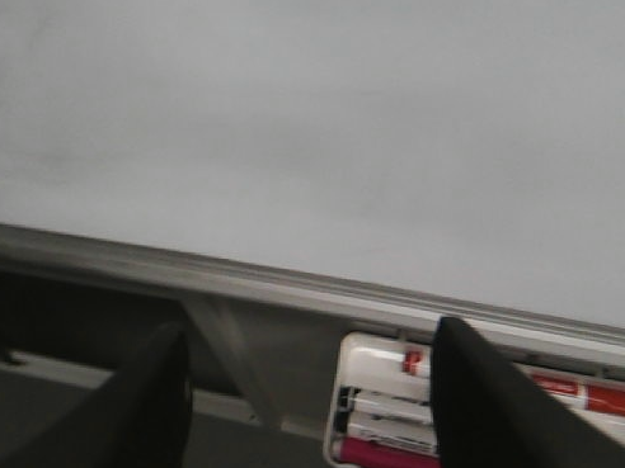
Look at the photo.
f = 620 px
camera range to the point at (50, 263) = 32 cm
the point at (273, 97) / the point at (50, 263) distance = 15 cm
the point at (557, 31) range from camera = 22 cm
estimated depth of the point at (503, 41) = 22 cm
sensor-to-point at (67, 459) distance = 7 cm
depth of the point at (69, 226) = 32 cm
the point at (468, 393)-the point at (273, 97) closer to camera = The point at (468, 393)
estimated 3D distance, the point at (69, 226) to the point at (67, 459) = 26 cm
